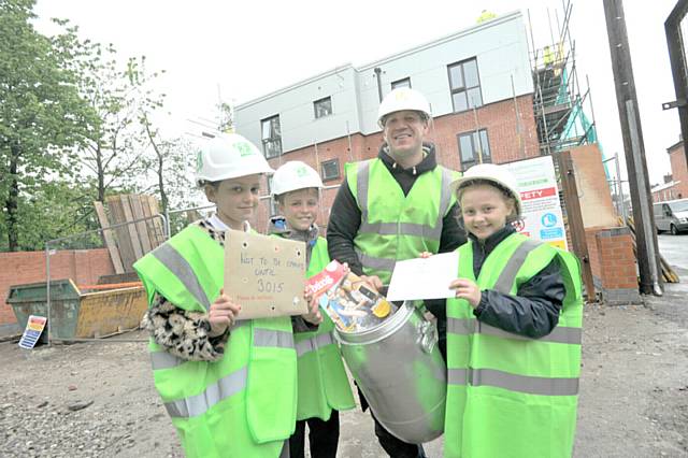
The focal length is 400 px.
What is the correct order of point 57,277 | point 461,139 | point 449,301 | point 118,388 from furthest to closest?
point 461,139 → point 57,277 → point 118,388 → point 449,301

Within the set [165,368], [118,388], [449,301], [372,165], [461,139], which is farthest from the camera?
[461,139]

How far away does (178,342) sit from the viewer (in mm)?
1446

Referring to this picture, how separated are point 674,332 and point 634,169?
11.4 ft

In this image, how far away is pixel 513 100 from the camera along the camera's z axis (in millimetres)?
15906

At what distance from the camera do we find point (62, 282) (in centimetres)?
770

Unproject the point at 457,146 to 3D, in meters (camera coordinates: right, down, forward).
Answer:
(4.93, -3.58, 17.39)

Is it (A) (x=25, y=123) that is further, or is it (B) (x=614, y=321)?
(A) (x=25, y=123)

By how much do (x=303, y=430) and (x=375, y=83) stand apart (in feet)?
61.0

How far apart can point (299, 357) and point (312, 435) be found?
0.50 metres

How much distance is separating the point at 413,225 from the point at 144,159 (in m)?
22.1

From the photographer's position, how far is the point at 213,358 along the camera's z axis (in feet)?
4.77

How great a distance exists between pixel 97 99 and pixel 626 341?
834 inches

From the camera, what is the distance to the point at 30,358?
288 inches

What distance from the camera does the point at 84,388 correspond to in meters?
5.21

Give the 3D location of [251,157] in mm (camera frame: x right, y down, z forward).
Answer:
(-390, -300, 1679)

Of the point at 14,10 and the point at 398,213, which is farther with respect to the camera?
the point at 14,10

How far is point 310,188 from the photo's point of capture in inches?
89.7

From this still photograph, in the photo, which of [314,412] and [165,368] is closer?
[165,368]

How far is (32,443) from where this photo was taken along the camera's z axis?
12.2 ft

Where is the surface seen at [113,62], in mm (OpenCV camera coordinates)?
(-10670, -7686, 18500)

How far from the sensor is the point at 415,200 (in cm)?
205

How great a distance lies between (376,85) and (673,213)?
16.4 metres
